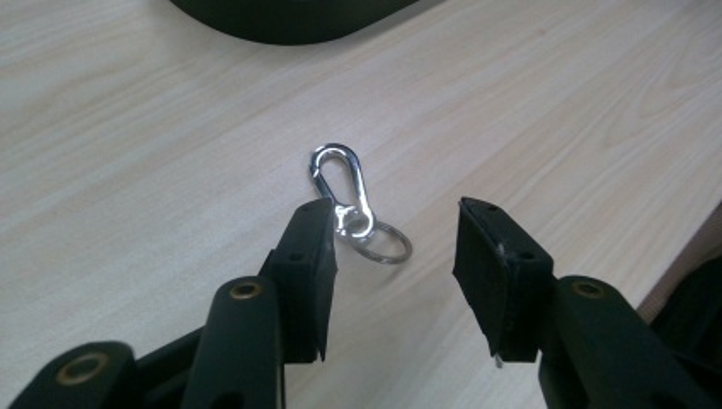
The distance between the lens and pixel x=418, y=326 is 6.4 in.
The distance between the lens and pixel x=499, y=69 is 8.5 in.
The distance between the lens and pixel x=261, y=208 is 6.3 in.
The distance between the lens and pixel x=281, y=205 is 6.4 in.
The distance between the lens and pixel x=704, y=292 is 9.9 in.
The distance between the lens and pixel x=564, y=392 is 2.5 in.
